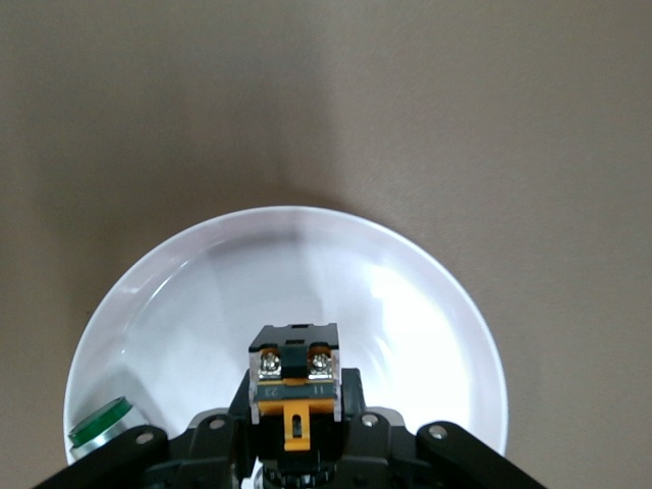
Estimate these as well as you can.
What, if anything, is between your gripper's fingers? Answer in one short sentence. A small black and orange electrical part with metal screws is between my gripper's fingers.
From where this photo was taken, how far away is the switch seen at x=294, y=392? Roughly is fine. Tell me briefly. Looks like 5 inches.
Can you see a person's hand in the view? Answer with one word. No
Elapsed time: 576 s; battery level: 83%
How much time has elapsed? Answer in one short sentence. The elapsed time is 576 s.
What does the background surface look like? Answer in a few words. A plain brownish-beige surface.
